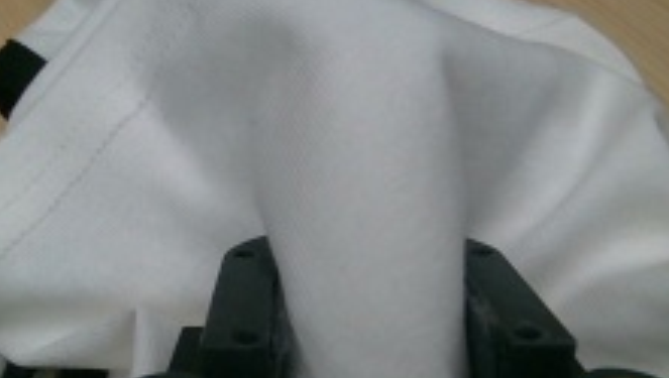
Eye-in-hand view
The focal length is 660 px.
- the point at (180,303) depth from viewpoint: 99 mm
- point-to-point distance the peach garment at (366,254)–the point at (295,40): Not found
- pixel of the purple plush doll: Not in view
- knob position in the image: Not in this picture
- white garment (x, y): (370,164)
